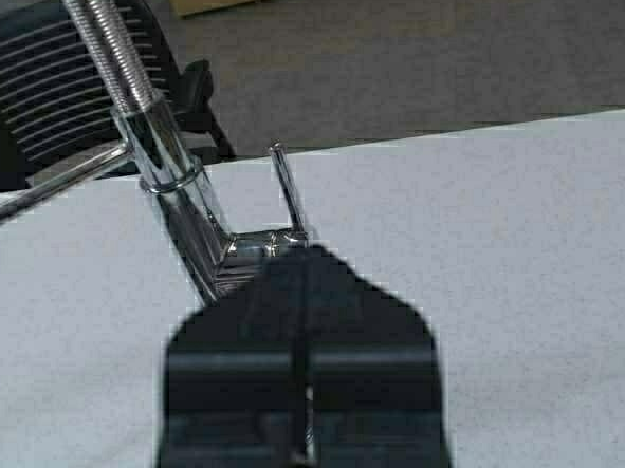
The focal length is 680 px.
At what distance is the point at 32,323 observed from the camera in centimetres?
76.8

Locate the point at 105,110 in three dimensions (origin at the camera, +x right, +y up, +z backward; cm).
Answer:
(-43.1, 25.8, -142.2)

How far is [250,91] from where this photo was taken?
10.104 feet

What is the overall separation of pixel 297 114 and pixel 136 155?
7.945ft

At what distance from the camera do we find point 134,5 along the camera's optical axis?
4.387 ft

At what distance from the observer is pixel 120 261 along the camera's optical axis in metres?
0.811

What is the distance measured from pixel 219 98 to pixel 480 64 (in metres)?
1.163

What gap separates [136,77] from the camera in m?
0.369

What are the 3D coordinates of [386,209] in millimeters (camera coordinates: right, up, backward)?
(81, 27, -743)

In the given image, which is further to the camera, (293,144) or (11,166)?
(293,144)

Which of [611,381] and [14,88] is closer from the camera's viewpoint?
[611,381]

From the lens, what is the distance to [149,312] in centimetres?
72.4

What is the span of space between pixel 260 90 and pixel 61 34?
1.730 metres

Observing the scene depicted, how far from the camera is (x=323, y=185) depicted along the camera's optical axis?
814 mm

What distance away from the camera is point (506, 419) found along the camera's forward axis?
50.6 cm

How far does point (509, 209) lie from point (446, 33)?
2.465 metres

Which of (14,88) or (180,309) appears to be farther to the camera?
(14,88)

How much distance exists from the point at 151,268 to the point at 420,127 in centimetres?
178.8

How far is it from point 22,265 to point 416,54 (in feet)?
7.628

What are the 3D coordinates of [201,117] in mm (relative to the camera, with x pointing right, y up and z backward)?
(-223, 235, -1371)

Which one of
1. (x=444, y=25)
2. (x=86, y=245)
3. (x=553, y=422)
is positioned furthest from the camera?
(x=444, y=25)

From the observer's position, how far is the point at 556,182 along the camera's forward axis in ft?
2.288

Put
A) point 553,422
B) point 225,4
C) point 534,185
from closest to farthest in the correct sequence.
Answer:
point 553,422 < point 534,185 < point 225,4
